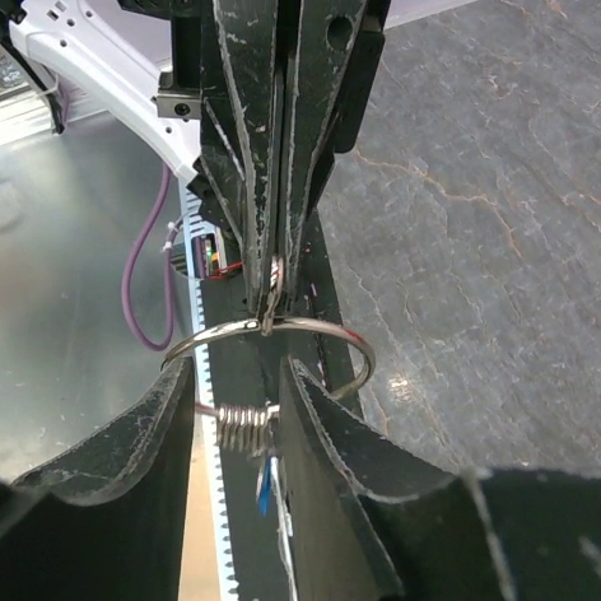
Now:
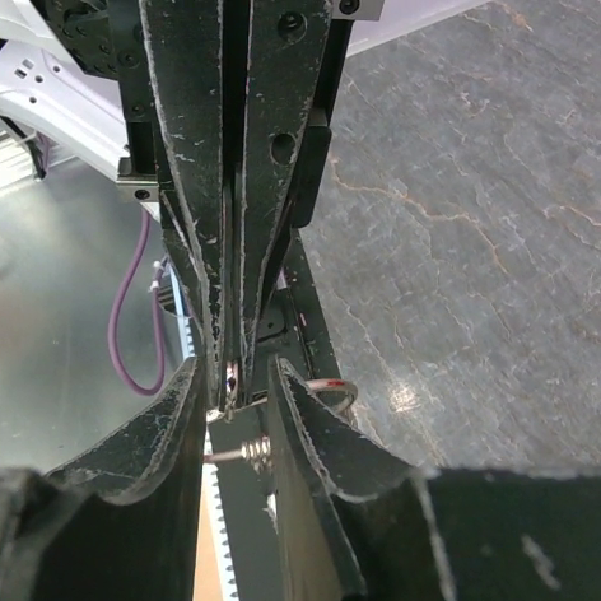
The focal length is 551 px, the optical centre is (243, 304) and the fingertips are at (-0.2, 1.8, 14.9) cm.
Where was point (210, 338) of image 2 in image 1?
[254, 234]
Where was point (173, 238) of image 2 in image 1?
[212, 152]
